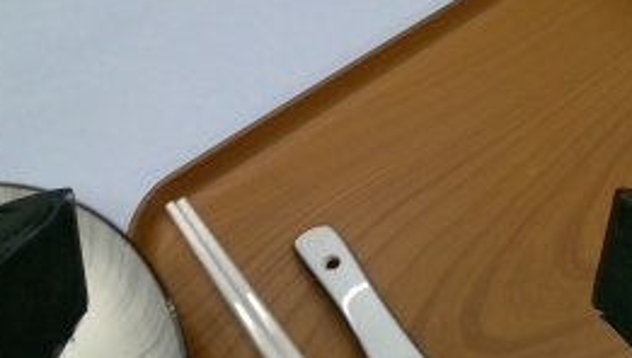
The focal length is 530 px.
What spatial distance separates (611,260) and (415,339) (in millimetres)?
98

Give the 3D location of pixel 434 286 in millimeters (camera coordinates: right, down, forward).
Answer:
(42, 39, 188)

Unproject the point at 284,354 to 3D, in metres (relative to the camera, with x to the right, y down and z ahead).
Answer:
(-0.011, 0.059, 0.174)

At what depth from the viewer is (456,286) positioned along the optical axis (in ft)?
0.61

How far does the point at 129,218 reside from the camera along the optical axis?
21.5cm

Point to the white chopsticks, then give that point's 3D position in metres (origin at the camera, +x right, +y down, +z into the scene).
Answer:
(274, 351), at (-0.014, 0.059, 0.175)

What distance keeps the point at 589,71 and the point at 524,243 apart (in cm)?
9.8

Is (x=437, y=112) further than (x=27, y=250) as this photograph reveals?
Yes

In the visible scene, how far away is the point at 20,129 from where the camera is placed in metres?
0.25

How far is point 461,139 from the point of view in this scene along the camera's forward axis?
225 millimetres

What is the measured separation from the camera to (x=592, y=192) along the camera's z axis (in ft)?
0.68

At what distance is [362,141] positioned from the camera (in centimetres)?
22.7

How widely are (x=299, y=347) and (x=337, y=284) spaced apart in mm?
25

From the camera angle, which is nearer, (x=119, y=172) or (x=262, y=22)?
(x=119, y=172)

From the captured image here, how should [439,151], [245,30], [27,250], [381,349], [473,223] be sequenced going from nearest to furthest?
[27,250] → [381,349] → [473,223] → [439,151] → [245,30]

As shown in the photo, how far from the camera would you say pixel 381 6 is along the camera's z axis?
281 millimetres

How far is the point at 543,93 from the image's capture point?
23.7cm
